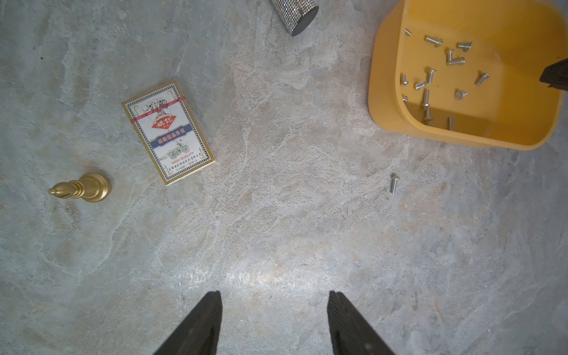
<question>Side of the screw near [484, 75] with respect to the end effector: left or right?</question>
<answer>Right</answer>
<question>how far to the box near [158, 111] from the fingertips
(in centimetres)</question>
<answer>About 20.0 cm</answer>
<question>Up or down, in the image from the gripper's camera, to point the fingers at the screw near [484, 75]?</question>
<answer>Up</answer>
